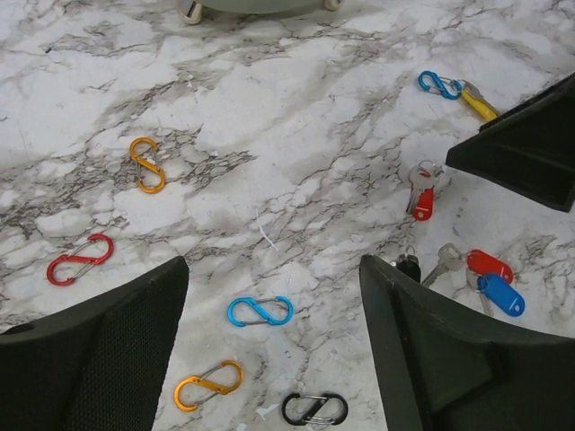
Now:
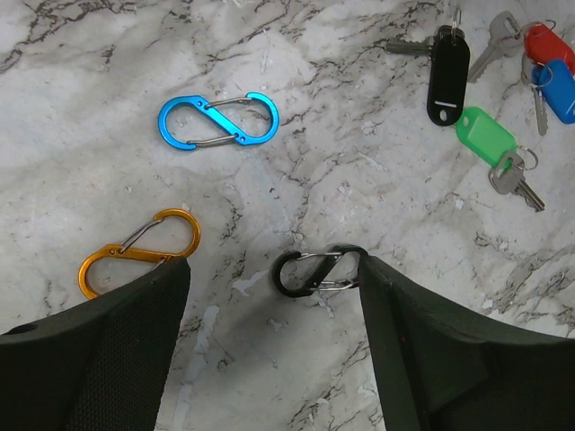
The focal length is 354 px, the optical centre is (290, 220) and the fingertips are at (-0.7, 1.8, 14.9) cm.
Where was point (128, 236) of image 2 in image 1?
[204, 373]
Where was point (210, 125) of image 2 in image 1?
[255, 312]
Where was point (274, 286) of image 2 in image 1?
[282, 416]
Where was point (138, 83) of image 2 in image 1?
[221, 290]
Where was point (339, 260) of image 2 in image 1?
[326, 403]
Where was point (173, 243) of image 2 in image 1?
[227, 380]
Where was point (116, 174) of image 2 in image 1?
[202, 336]
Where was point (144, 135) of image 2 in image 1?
[220, 316]
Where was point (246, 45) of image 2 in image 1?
[279, 269]
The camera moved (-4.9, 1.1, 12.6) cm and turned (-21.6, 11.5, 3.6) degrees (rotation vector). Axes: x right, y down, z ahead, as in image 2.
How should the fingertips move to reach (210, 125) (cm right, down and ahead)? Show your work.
In image 1: (255, 312)
Lens distortion: small
Without the rotation = (255, 312) rotated by (21.6, -11.5, -3.6) degrees = (184, 181)
Parallax in y = 181 − 125 = 56 px
Pixels from centre = 181 − 220 = -39 px
Depth = (focal length × move down − pixels from centre × move ahead) / parallax = (354 × 1.1 − (-39) × 12.6) / 56 = (389.4 − (-491.4)) / 56 = 880.8 / 56 = 15.7 cm
Right of the camera = (x − centre x) × depth / focal length = (210 − 290) × 15.7 / 354 = -3.5 cm
Down from the camera = (y − centre y) × depth / focal length = (125 − 220) × 15.7 / 354 = -4.2 cm
Offset = (right, down, depth) − fingertips = (-3.5, -4.2, 15.7) − (-0.7, 1.8, 14.9) = (-2.8, -6.0, 0.8) cm
Is that point where the fingertips would close? no
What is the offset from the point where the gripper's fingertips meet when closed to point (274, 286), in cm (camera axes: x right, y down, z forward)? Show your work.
In image 1: (282, 416)
Lens distortion: small
Without the rotation = (282, 416) rotated by (21.6, -11.5, -3.6) degrees = (221, 270)
Parallax in x = 221 − 274 = -53 px
Pixels from centre = 221 − 290 = -69 px
Depth = (focal length × move right − pixels from centre × move ahead) / parallax = (354 × (-4.9) − (-69) × 12.6) / (-53) = (-1734.6 − (-869.4)) / (-53) = -865.2 / (-53) = 16.3 cm
Right of the camera = (x − centre x) × depth / focal length = (274 − 290) × 16.3 / 354 = -0.7 cm
Down from the camera = (y − centre y) × depth / focal length = (286 − 220) × 16.3 / 354 = 3.0 cm
Offset = (right, down, depth) − fingertips = (-0.7, 3.0, 16.3) − (-0.7, 1.8, 14.9) = (0.0, 1.2, 1.4) cm
Is that point where the fingertips would close? maybe
